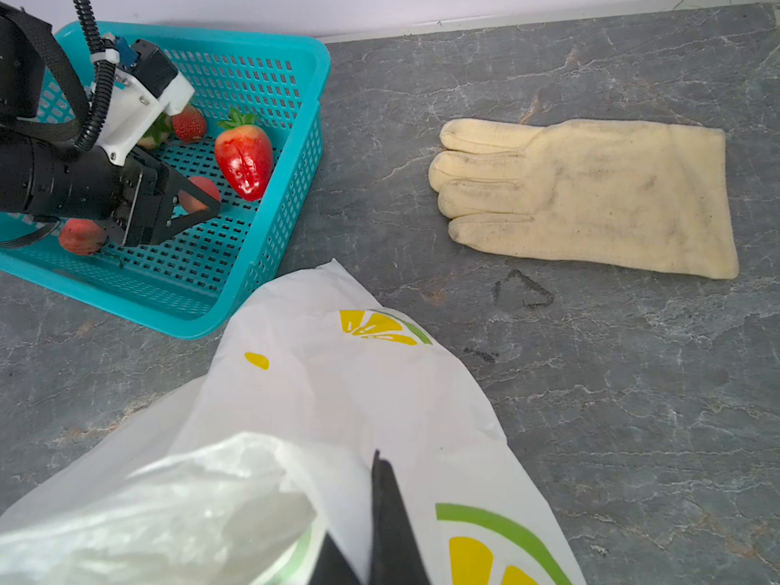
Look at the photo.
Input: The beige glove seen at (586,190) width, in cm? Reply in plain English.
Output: Around 12.9 cm, I'd say.
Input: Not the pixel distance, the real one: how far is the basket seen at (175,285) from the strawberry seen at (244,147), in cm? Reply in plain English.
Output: It comes to 15.5 cm.
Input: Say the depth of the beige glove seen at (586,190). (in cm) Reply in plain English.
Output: Maybe 34.3 cm.
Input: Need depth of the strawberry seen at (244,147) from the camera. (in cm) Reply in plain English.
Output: Depth: 39.6 cm.
